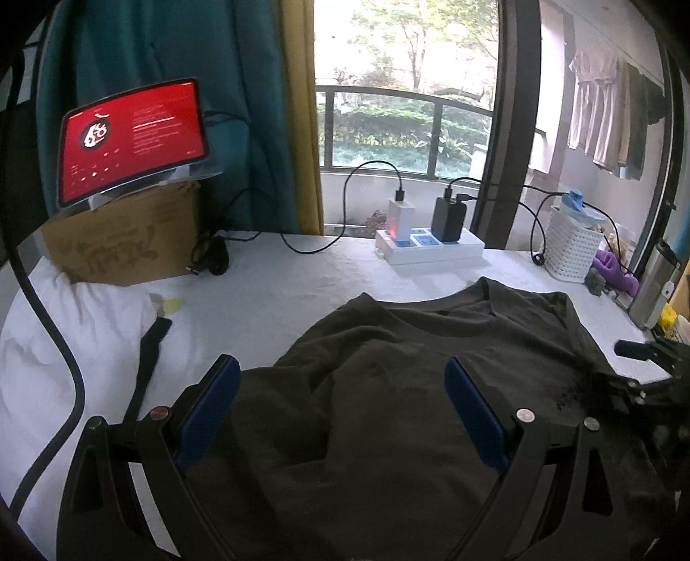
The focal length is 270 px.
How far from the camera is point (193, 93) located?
0.933 ft

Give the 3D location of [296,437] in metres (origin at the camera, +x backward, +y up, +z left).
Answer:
(-0.167, -0.109, 0.033)

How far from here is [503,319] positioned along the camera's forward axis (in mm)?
282

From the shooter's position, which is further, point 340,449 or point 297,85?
point 297,85

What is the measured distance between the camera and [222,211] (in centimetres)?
41.9

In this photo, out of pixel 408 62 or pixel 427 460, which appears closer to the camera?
pixel 427 460

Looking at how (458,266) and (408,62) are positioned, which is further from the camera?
(408,62)

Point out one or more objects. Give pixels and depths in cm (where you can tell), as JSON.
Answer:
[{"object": "cardboard box", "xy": [125, 241], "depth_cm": 26.5}, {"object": "steel bottle", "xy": [656, 280]}, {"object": "white power strip", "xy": [431, 248], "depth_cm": 39.5}, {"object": "tablet", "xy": [132, 138]}, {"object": "dark olive T-shirt", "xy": [401, 345], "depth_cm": 25.9}, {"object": "white-covered worktop", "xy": [280, 280], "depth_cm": 34.3}]

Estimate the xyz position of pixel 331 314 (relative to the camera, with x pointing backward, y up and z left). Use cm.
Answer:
(-28.2, -3.1, 1.2)

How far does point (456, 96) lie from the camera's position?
1.482 m

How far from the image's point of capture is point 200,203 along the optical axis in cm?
40.4

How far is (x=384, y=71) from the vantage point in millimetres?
1398

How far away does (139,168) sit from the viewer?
0.824 feet

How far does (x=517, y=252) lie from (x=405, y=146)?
5.192 feet

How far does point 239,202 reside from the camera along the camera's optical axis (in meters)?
0.416

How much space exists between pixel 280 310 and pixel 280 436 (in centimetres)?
15.8

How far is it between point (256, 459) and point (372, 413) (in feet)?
0.308

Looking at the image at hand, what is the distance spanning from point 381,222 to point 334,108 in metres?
0.880
